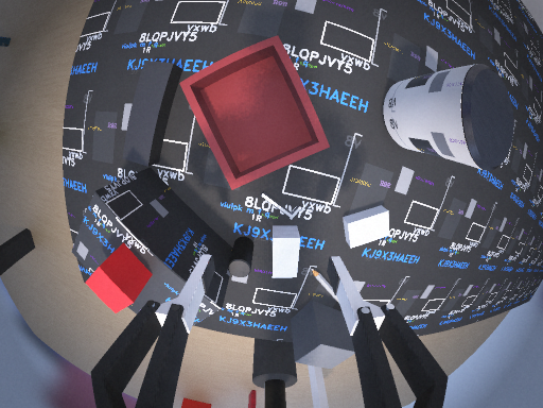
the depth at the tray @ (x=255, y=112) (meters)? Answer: Estimated at 0.177 m.
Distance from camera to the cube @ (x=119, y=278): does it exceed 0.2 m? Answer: no
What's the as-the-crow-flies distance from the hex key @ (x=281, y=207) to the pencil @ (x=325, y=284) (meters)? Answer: I get 0.112 m.
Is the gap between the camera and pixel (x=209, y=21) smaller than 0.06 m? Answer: no
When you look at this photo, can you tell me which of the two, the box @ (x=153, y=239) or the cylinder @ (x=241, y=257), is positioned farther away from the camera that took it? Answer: The cylinder is the farther one.
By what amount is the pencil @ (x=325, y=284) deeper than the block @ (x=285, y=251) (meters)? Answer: The pencil @ (x=325, y=284) is 0.040 m farther back.
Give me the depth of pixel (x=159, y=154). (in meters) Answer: 0.188 m from the camera.
